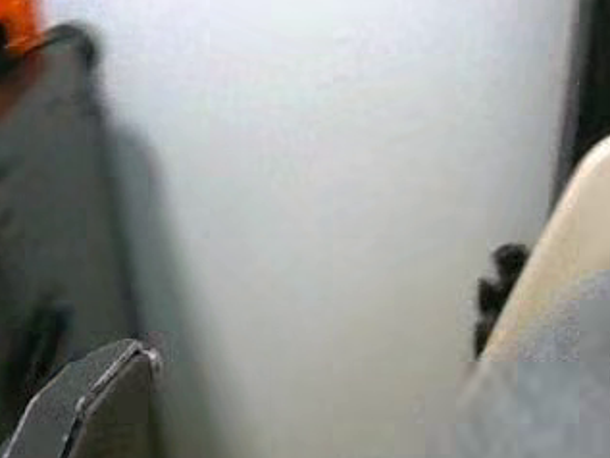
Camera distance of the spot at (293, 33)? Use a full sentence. As far as I can tell, the spot at (293, 33) is 662 mm from the camera.
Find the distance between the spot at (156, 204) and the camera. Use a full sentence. Relative to the camera, the spot at (156, 204) sits at a depth of 750 mm.
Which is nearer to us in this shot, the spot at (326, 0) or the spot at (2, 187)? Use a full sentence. Comparing the spot at (326, 0) with the spot at (2, 187), the nearer to the camera is the spot at (2, 187).
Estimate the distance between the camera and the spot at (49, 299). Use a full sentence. In camera coordinates, the spot at (49, 299) has a depth of 471 mm.
